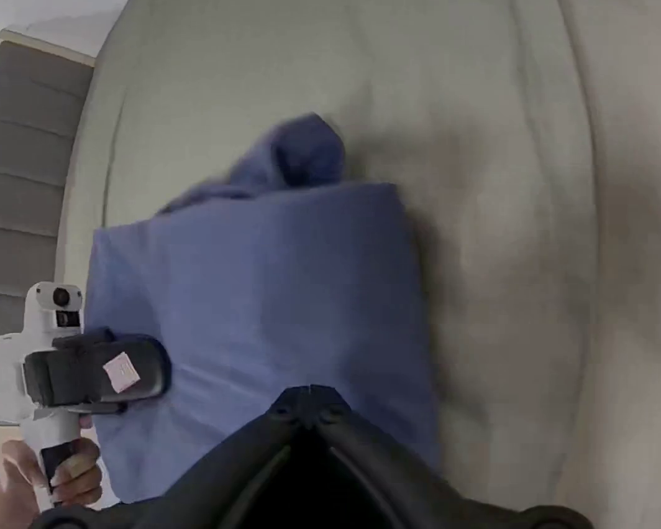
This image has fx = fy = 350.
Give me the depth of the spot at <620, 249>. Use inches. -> 3.2 in
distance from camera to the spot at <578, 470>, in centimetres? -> 8.1 cm
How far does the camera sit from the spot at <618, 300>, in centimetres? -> 8.0 cm
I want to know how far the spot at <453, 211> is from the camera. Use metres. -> 0.116 m
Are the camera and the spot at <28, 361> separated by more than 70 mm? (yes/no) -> Yes
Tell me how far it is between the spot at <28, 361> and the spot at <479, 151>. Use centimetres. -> 26.9 cm
